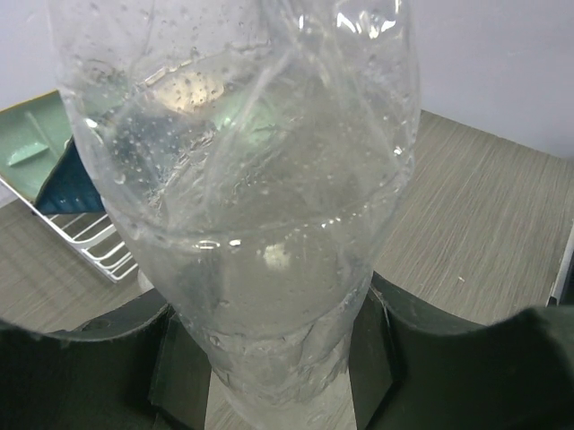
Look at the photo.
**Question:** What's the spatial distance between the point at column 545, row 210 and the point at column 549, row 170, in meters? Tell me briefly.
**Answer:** Around 0.109m.

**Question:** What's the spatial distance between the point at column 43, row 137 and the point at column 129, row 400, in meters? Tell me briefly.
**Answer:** Around 0.546m.

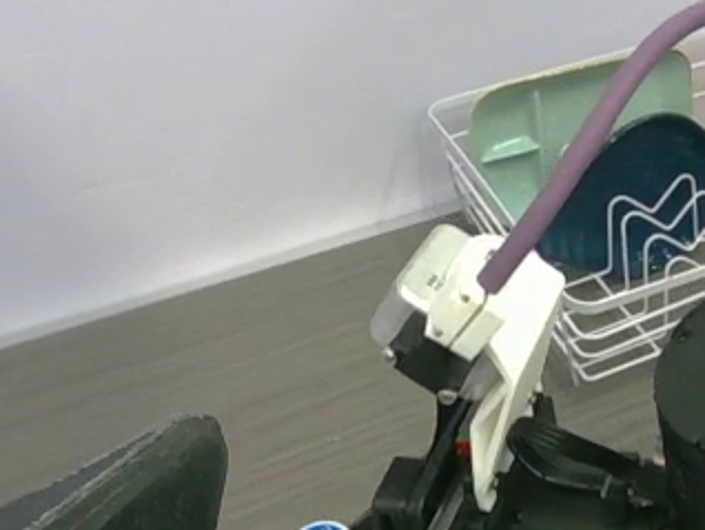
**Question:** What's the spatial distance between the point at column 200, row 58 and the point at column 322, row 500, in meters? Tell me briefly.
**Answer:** Around 0.372m.

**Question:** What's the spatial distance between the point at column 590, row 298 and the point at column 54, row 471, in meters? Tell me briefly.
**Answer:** Around 0.445m.

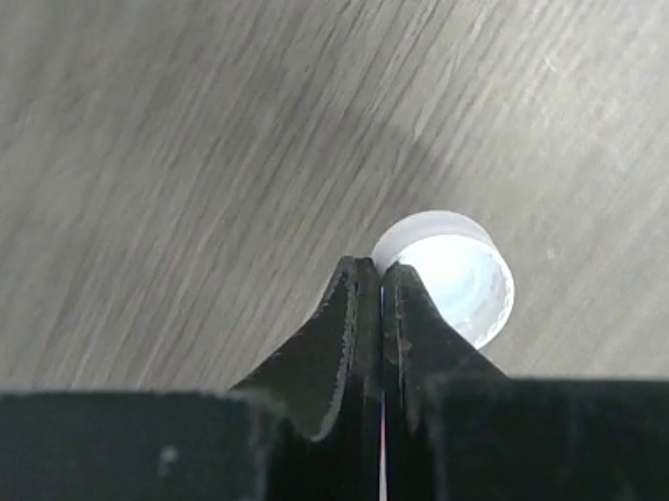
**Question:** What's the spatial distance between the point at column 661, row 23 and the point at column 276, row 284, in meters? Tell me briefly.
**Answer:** Around 0.123m.

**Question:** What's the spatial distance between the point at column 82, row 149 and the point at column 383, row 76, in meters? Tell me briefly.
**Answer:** Around 0.081m.

